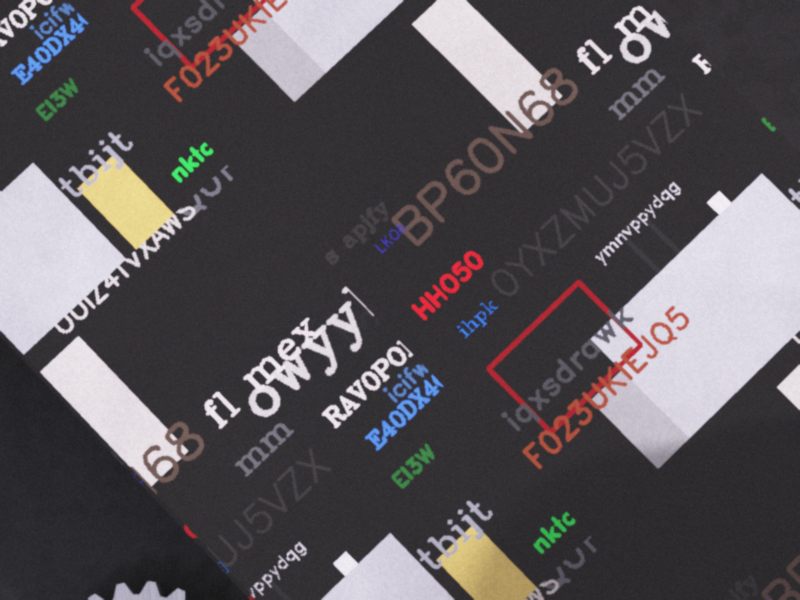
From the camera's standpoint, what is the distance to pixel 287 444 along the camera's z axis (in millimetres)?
544

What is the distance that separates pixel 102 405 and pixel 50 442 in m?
0.034

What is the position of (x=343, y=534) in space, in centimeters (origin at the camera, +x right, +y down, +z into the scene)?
(-1.3, 5.2, 54.0)

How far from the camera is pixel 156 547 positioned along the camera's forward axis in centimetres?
57.0

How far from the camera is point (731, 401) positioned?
1.788ft

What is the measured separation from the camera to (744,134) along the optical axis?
0.556 m

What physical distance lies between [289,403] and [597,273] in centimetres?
7.6

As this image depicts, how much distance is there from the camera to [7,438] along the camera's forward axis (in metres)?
0.575

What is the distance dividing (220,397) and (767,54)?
0.160m

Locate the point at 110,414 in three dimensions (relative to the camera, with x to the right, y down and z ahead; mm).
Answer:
(-65, 26, 546)

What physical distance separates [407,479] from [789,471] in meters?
0.086

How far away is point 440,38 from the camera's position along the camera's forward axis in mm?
560

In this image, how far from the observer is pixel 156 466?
21.40 inches

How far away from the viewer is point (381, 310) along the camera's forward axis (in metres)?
0.549

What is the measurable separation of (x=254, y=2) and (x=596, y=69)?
0.265 feet

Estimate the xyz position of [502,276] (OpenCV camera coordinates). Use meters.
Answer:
(0.023, -0.005, 0.550)

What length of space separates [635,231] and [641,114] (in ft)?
0.090

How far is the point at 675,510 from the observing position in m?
0.541
